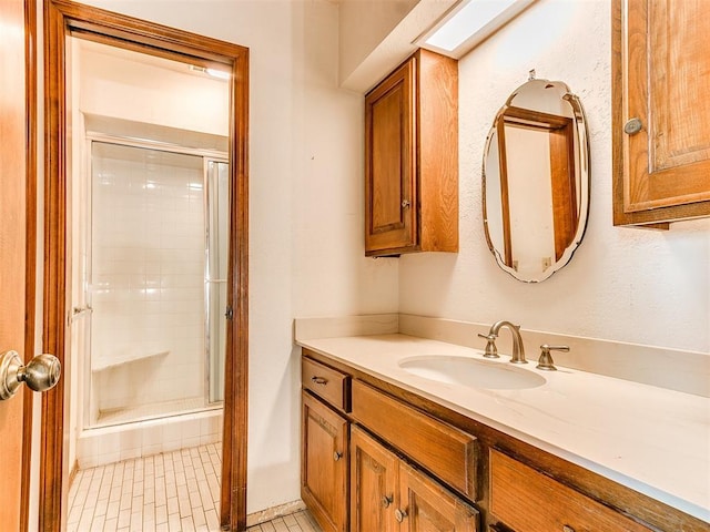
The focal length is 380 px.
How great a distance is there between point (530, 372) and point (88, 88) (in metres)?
2.76

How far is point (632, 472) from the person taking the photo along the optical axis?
54cm

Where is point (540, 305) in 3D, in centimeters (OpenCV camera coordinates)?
(65, 14, 132)

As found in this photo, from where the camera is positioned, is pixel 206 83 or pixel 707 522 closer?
pixel 707 522

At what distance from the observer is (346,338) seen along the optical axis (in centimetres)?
185

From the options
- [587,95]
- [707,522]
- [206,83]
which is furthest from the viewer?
[206,83]

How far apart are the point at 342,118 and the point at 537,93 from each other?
968 millimetres

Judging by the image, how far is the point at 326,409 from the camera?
153 cm

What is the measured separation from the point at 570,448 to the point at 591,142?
3.18 ft

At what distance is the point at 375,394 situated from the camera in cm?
120

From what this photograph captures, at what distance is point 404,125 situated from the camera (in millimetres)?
1652

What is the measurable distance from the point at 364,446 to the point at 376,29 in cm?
164

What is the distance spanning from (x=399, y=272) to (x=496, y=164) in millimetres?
793

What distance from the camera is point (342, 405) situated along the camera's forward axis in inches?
54.8

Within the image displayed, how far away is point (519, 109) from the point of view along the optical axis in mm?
1395

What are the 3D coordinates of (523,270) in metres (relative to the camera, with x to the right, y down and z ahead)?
(0.62, 0.02, 1.38)

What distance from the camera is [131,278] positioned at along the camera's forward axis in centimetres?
285

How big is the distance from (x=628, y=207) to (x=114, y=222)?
3.11 meters

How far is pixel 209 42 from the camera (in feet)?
5.46

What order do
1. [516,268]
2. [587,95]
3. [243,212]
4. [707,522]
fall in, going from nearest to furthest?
1. [707,522]
2. [587,95]
3. [516,268]
4. [243,212]

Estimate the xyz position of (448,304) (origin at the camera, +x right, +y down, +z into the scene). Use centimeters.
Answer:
(43, 18, 172)

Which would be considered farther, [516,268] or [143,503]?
[143,503]

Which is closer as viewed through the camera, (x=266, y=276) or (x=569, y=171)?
(x=569, y=171)
